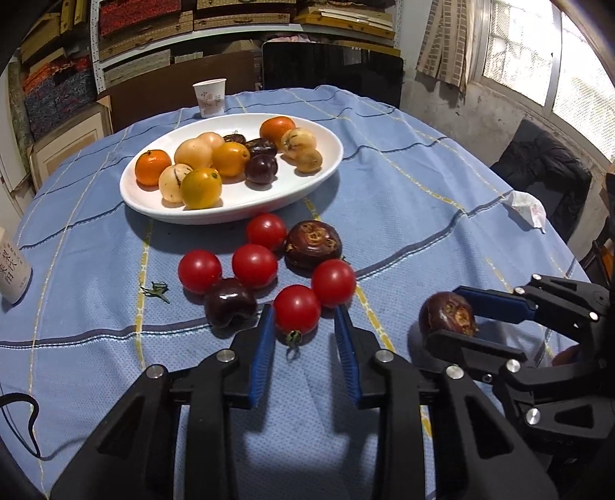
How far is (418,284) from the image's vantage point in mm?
167

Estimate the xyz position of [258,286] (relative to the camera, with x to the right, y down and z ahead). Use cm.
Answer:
(-2.9, 2.1, 14.8)

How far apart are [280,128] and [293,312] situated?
0.762ft

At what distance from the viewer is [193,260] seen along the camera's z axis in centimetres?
14.3

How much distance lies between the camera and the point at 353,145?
309 millimetres

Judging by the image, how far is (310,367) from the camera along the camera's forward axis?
0.127m

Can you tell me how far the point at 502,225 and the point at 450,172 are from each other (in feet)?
0.382

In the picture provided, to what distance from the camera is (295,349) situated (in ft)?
0.438

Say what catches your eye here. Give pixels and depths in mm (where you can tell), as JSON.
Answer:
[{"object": "dark plum", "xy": [230, 302], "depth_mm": 130}, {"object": "green stem scrap", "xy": [155, 289], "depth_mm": 152}, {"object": "white oval plate", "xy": [295, 192], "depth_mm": 175}, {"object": "red tomato", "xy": [296, 310], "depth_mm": 121}, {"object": "drink can", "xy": [12, 269]}, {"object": "crumpled tissue", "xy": [526, 205]}]

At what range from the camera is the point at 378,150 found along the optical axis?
0.317 m

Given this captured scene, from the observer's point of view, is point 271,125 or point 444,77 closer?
point 271,125

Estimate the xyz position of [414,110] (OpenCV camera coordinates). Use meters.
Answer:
(0.827, -1.068, 1.395)

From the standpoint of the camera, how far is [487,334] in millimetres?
133

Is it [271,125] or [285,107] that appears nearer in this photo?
[271,125]

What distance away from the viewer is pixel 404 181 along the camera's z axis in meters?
0.265

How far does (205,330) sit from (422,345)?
0.143 meters

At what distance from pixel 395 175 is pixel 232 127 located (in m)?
0.249

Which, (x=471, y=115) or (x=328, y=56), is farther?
(x=328, y=56)
